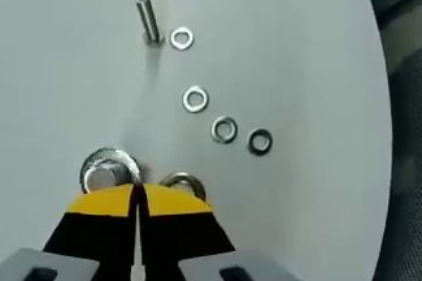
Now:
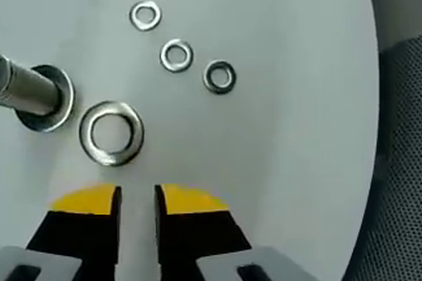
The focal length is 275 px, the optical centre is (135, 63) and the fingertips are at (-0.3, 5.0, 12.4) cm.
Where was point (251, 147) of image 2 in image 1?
[288, 192]
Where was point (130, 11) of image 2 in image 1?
[181, 97]
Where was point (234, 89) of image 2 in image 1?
[271, 149]
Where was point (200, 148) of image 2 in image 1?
[250, 200]
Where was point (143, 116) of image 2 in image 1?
[203, 184]
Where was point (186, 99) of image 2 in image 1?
[235, 164]
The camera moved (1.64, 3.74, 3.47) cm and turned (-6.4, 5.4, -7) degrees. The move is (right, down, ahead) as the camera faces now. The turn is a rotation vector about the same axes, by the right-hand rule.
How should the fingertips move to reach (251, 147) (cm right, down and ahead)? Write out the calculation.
In image 1: (288, 192)
Lens distortion: too large to triangulate
Estimated depth ≈ 14.2 cm
Right of the camera ≈ 6.6 cm
Down from the camera ≈ 4.8 cm
From the fingertips = (right, down, depth) - fingertips = (6.6, 4.8, 14.2) - (-0.3, 5.0, 12.4) = (6.9, -0.2, 1.8) cm
If I closed now, would that point be between the fingertips? no
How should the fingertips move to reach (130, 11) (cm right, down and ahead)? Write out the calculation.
In image 1: (181, 97)
Lens distortion: small
Corrected for the turn = (181, 97) rotated by (6.4, -5.4, 7) degrees = (152, 70)
Disparity in y = 70 - 11 = 59 px
Pixels from centre = 70 - 63 = 7 px
Depth = (focal length × move down - pixels from centre × move ahead) / disparity = (275 × 3.74 - 7 × 3.47) / 59 = (1028.5 - 24.29) / 59 = 1004.21 / 59 = 17.0 cm
Right of the camera = (x - centre x) × depth / focal length = (130 - 135) × 17.0 / 275 = -0.3 cm
Down from the camera = (y - centre y) × depth / focal length = (11 - 63) × 17.0 / 275 = -3.2 cm
From the fingertips = (right, down, depth) - fingertips = (-0.3, -3.2, 17.0) - (-0.3, 5.0, 12.4) = (0.0, -8.2, 4.6) cm
If I closed now, would that point be between the fingertips? no
